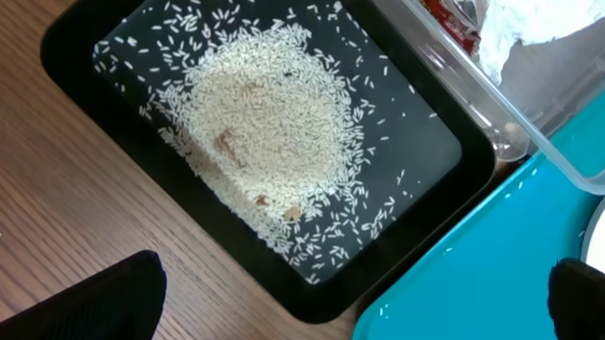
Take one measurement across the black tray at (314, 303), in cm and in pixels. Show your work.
Real span ≈ 20.0 cm
Opposite edges: (172, 196), (378, 12)
Apparent span = √((378 − 172)² + (196 − 12)²) = 276 px
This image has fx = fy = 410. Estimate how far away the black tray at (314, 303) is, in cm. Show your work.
Depth = focal length × real span ÷ apparent span = 410 × 20.0 ÷ 276 = 29.7 cm
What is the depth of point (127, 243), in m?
0.311
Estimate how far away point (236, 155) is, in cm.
30.7
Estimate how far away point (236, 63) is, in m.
0.300
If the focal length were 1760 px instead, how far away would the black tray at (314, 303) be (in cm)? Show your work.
Depth = focal length × real span ÷ apparent span = 1760 × 20.0 ÷ 276 = 127.5 cm
